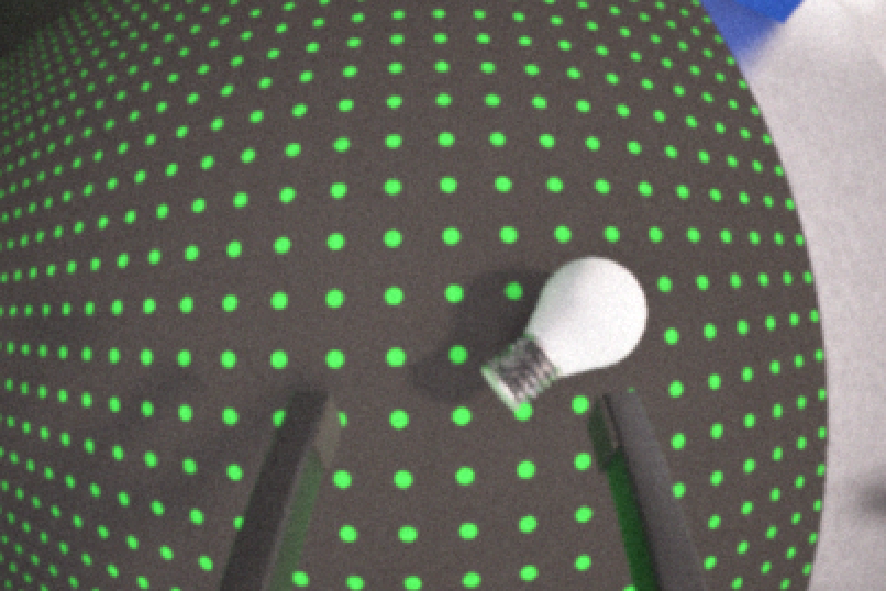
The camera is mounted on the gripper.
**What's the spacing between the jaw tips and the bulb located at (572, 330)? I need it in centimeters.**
7.5 cm.

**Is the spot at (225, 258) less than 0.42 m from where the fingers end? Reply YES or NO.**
YES.

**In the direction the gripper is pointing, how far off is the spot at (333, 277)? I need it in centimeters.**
10.4 cm.

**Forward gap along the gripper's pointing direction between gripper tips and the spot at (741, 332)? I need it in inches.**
3.9 in.

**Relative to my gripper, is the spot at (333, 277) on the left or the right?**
Left.

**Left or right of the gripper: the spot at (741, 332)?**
Right.

